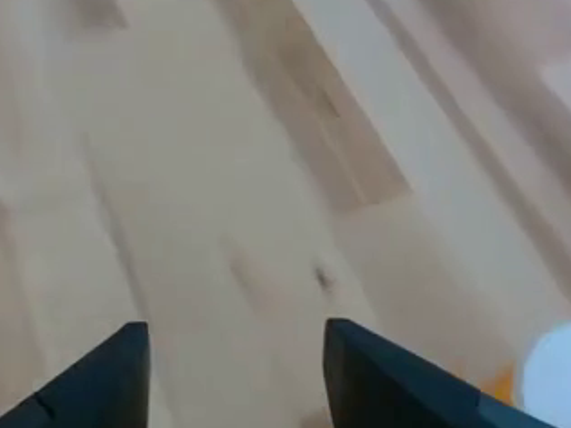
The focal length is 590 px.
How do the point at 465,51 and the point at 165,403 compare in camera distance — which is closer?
the point at 165,403

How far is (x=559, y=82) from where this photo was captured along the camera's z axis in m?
0.316

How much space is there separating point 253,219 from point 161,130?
67 millimetres

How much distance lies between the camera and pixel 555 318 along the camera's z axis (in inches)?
10.02

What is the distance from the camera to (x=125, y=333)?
3.78 inches

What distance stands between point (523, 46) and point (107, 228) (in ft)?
0.753

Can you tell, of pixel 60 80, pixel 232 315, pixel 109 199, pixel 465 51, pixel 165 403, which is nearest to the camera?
pixel 165 403

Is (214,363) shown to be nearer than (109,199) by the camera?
Yes

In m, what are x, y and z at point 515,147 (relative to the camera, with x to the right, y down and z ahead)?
(0.105, -0.030, 0.295)

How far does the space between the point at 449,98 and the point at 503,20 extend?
0.062 metres

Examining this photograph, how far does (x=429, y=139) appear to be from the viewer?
0.966 feet

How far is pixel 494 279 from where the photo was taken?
261 millimetres

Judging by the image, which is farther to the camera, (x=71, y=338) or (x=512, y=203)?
(x=512, y=203)

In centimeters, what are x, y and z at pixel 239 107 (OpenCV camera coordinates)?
(-2.4, -5.3, 29.7)

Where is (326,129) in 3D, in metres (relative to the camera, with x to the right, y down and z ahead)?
(0.018, -0.041, 0.294)

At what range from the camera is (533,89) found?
1.028ft

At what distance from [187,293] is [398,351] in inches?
6.50

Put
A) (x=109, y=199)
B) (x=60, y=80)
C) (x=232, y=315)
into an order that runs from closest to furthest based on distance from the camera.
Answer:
(x=232, y=315), (x=109, y=199), (x=60, y=80)

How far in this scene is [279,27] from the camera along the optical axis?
1.064 feet

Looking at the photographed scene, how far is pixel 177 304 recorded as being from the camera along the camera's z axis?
0.244 metres

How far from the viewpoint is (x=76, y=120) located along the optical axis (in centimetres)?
28.7

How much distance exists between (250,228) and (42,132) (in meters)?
0.117

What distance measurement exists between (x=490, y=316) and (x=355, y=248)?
6.0 centimetres
